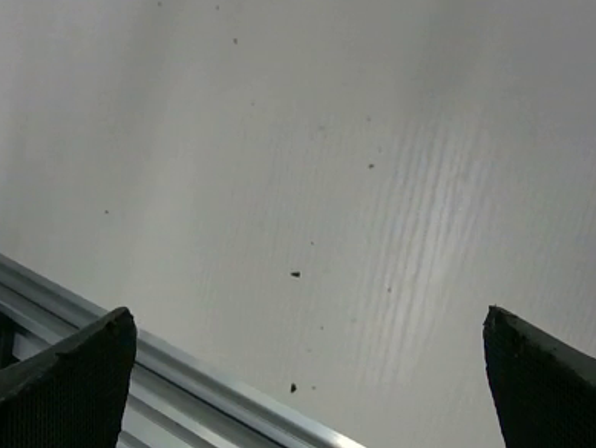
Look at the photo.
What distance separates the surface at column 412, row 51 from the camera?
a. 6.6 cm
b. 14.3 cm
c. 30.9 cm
c.

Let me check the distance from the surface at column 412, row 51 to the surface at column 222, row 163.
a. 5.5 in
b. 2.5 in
a.

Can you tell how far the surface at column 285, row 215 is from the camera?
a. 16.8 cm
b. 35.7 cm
b.

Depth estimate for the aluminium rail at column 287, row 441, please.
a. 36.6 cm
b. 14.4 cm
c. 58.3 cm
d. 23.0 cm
a.

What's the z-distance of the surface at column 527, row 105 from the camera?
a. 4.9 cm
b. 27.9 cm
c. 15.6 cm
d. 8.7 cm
b.

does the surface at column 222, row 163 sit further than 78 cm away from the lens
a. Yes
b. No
b.

